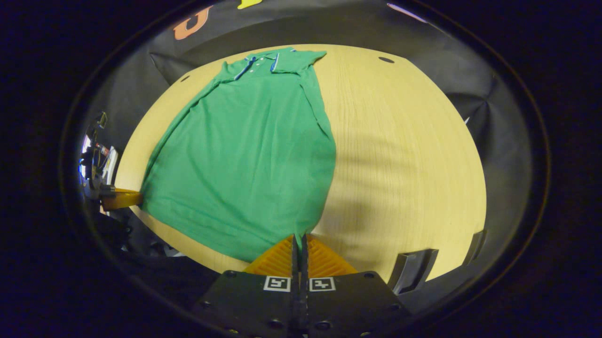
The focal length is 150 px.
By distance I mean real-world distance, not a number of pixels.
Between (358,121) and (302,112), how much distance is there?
8.1 cm

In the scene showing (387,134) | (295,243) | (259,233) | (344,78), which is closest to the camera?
(295,243)

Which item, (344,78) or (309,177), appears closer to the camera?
(309,177)

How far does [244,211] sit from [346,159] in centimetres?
13.2

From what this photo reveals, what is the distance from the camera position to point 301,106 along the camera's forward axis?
0.207 m

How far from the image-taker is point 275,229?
0.473 feet

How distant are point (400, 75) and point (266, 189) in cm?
43.2

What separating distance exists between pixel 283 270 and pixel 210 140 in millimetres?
217

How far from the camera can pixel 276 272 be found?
7.6cm

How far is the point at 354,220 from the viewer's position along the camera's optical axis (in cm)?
14.3

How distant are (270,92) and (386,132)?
20.8 centimetres

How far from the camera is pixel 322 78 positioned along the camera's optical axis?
0.240 metres

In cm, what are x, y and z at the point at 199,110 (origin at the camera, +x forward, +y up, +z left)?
(23.3, 14.6, 21.0)

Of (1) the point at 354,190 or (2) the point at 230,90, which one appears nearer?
(1) the point at 354,190

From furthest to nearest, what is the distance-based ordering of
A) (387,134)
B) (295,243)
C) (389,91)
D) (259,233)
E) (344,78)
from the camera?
1. (344,78)
2. (389,91)
3. (387,134)
4. (259,233)
5. (295,243)

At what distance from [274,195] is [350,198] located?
8.1 cm

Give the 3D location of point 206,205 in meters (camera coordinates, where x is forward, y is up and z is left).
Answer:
(0.158, -0.046, 0.119)

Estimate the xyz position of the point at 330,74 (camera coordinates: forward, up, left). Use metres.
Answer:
(0.246, 0.233, -0.061)

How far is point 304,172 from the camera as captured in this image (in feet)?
0.542

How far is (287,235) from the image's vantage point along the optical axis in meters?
0.140

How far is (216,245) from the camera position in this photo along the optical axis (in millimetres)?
142

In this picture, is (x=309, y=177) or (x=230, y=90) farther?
(x=230, y=90)

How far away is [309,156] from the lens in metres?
0.172
